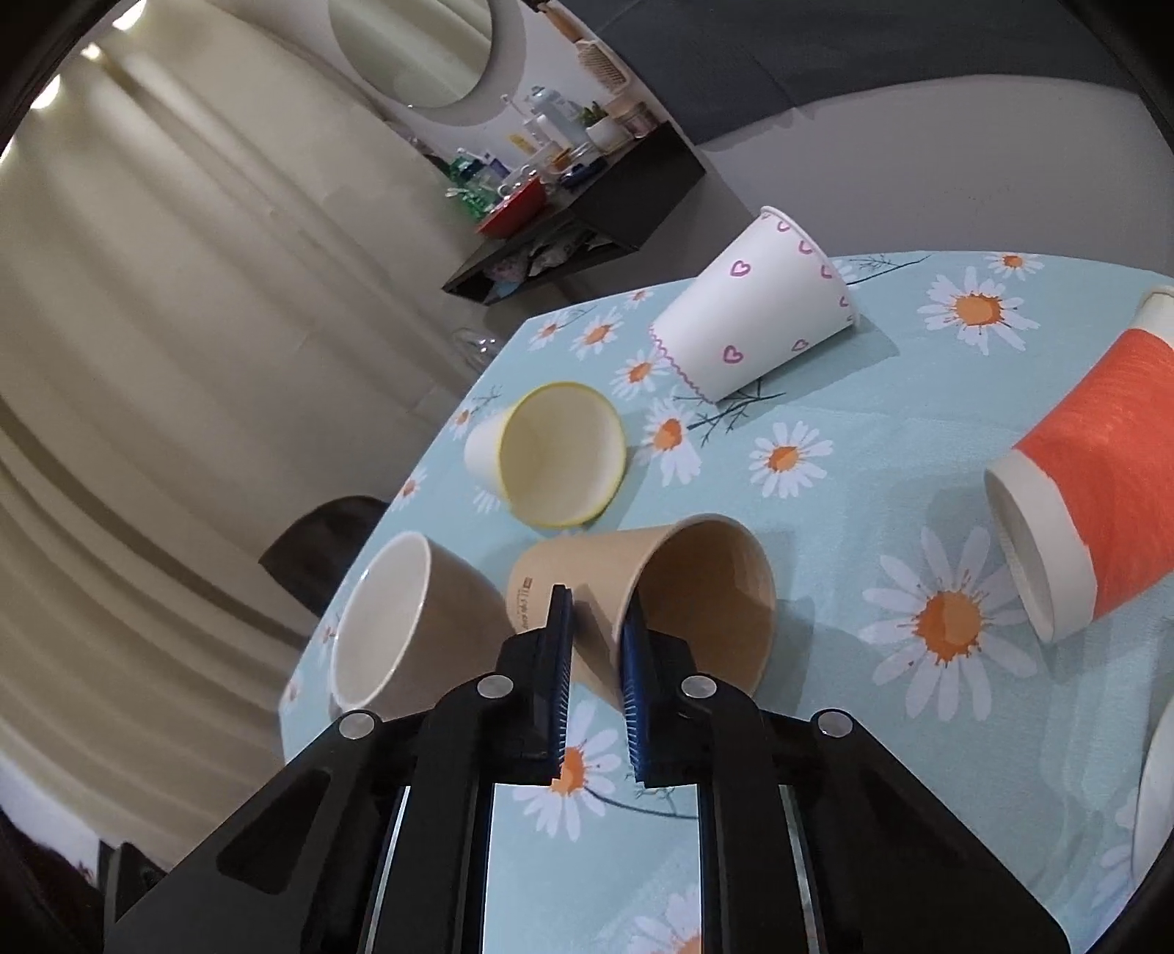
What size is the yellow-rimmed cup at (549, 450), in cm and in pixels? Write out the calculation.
True size ≈ 7.4 cm
Endpoints: (516, 403), (596, 518)
Size in pixels = sqrt((596 - 516)^2 + (518 - 403)^2) = 140 px
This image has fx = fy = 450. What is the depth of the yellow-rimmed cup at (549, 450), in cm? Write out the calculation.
Distance = focal length * true size / size in pixels = 450 * 7.4 / 140 = 23.8 cm
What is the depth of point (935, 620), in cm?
10.8
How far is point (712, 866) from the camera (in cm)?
4.2
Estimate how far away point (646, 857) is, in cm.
12.1
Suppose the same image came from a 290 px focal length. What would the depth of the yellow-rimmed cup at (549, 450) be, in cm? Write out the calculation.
Distance = focal length * true size / size in pixels = 290 * 7.4 / 140 = 15.3 cm
